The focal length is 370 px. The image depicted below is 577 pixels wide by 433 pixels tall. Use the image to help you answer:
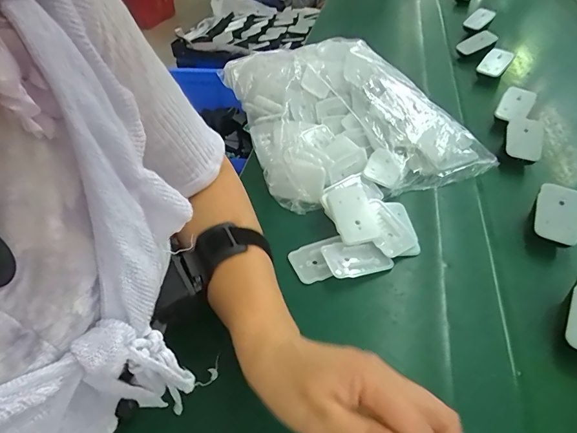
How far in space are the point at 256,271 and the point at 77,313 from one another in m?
0.12

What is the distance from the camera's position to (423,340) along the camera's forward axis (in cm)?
31.7

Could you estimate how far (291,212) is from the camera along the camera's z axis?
0.43 metres

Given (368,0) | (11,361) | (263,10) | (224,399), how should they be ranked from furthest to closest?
(263,10) > (368,0) > (224,399) > (11,361)

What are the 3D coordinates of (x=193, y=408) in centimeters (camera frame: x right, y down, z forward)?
(-6.9, 14.0, 26.8)

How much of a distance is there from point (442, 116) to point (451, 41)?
338mm

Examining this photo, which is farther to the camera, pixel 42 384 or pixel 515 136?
pixel 515 136

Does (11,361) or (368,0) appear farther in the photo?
(368,0)

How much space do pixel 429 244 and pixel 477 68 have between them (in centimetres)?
42.6

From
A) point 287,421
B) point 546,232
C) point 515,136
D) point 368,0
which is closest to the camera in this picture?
point 287,421

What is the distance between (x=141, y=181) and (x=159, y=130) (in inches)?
2.55

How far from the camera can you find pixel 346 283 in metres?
0.35

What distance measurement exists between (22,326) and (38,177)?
68 mm

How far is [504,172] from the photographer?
0.47 m

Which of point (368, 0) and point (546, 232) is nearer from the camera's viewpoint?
point (546, 232)

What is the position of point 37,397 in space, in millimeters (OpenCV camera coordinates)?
(-113, 82, 165)

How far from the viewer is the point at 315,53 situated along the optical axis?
0.56m

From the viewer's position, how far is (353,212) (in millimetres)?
391

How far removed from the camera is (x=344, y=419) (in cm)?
19.0

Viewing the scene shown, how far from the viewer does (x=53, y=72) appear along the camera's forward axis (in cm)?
16.3

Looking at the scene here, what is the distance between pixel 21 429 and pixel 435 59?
2.719ft

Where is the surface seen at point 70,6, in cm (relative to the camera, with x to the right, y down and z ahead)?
(-10.9, -10.5, 18.4)

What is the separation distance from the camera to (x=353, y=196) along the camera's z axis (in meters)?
0.40
